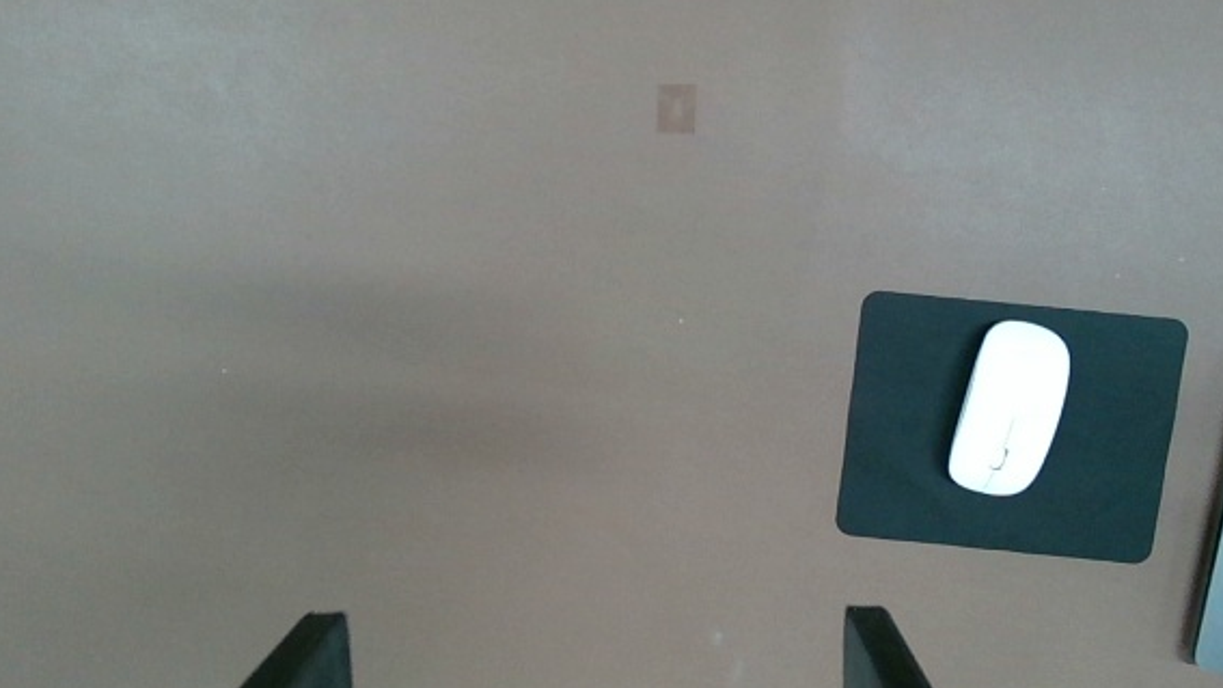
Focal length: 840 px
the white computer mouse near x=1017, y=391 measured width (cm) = 5.7
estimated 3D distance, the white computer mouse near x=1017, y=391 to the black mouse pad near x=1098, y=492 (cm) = 9.9
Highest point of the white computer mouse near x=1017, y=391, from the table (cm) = 2.2
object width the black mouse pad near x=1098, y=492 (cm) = 20.7
